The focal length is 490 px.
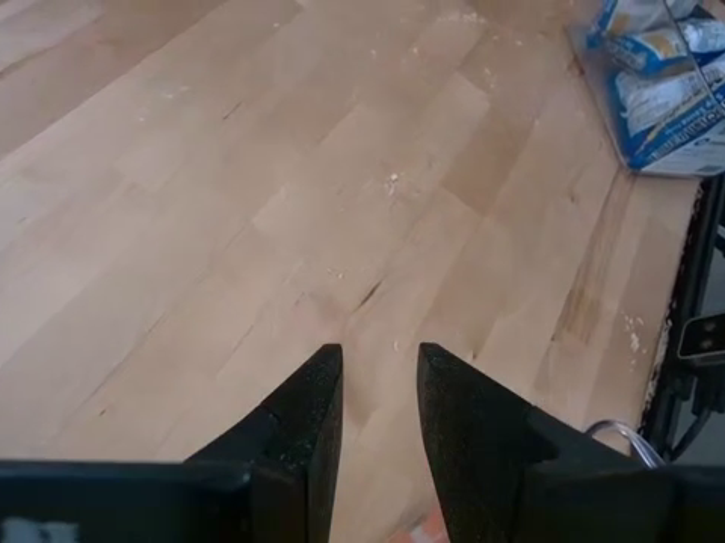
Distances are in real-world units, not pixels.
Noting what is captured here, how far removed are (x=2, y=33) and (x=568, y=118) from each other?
49.1 centimetres

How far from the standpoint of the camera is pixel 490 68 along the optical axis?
491 millimetres

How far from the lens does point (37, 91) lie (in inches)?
12.28

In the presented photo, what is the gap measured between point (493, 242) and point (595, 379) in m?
0.134

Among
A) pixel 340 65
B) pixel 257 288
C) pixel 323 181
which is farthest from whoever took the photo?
pixel 340 65

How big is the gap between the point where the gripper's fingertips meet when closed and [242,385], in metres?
0.203

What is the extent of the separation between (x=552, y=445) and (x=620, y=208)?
48.1cm

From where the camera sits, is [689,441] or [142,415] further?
[689,441]

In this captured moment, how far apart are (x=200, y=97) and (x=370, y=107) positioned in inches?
5.51

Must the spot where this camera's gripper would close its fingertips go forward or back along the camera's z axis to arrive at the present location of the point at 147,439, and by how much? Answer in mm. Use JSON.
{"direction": "forward", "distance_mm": 152}

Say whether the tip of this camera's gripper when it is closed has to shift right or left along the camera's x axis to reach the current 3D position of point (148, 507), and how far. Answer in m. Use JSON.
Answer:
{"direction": "left", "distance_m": 0.019}

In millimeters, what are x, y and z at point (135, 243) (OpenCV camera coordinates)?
(-143, -18, 299)

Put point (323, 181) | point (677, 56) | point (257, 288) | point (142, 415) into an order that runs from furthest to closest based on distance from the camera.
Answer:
1. point (677, 56)
2. point (323, 181)
3. point (257, 288)
4. point (142, 415)

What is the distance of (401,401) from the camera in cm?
32.7

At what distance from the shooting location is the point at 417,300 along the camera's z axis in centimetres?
36.1

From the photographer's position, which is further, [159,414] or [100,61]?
[100,61]

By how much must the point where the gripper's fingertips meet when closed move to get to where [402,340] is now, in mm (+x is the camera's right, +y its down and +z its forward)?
(24, 28, 234)

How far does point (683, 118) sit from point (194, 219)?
1.458ft

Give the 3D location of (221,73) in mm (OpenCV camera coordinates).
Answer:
(-110, -154, 373)

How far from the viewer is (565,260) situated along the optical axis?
431mm

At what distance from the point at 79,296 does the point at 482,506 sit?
0.904ft

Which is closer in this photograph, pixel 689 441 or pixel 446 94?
pixel 689 441

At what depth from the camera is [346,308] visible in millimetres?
337

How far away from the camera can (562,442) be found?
6.4cm

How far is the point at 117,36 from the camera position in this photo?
0.350 m

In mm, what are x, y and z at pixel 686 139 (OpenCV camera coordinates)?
(296, -121, 464)

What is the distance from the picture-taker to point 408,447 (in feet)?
1.039
